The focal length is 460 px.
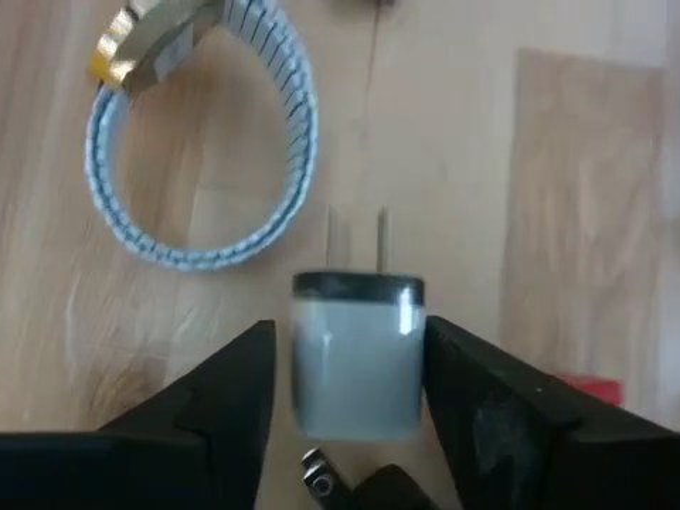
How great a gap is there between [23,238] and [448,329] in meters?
0.111

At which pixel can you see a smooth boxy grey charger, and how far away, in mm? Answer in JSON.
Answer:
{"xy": [356, 352], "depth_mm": 94}

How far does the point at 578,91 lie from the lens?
0.465 ft

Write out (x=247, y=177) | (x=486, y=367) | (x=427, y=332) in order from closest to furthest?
(x=486, y=367), (x=427, y=332), (x=247, y=177)

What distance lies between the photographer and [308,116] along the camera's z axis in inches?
4.30

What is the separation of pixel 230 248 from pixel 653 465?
0.301 feet

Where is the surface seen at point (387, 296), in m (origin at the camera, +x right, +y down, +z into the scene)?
(0.010, 0.009, 0.095)

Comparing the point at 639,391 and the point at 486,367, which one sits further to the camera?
the point at 639,391

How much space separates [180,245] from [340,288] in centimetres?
5.2

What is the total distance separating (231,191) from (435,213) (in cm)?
5.7

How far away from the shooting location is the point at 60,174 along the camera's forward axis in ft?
0.394

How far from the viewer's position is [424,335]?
0.102 metres

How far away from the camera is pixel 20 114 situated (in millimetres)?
121

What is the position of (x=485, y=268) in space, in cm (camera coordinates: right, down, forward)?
(4.0, 0.4, 13.1)

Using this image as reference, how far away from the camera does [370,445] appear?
0.395ft

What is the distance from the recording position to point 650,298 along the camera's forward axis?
13.5 cm

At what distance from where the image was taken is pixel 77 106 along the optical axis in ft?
0.405

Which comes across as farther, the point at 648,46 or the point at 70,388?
the point at 648,46
